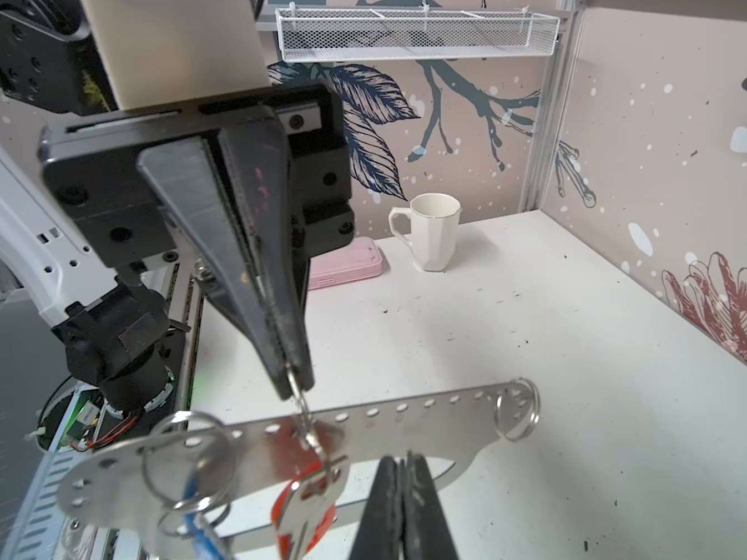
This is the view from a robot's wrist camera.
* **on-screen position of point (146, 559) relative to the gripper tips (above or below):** below
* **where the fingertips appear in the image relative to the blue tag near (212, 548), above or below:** above
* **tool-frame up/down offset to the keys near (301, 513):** down 3 cm
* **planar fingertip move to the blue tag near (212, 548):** left 5 cm / down 3 cm
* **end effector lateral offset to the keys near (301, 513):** left 3 cm
